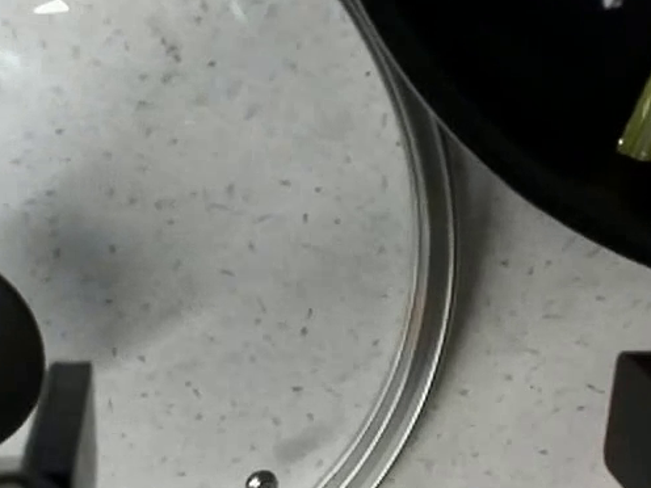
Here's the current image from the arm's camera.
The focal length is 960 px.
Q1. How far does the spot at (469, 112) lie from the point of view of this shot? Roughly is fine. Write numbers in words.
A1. Twenty-two centimetres.

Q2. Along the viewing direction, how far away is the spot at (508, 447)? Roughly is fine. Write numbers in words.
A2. Thirty-two centimetres.

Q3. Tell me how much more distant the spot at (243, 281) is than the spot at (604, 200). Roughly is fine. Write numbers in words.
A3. Five centimetres.

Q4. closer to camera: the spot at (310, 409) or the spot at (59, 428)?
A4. The spot at (59, 428).

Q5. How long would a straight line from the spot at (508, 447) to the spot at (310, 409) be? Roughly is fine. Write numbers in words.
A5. Seven centimetres.

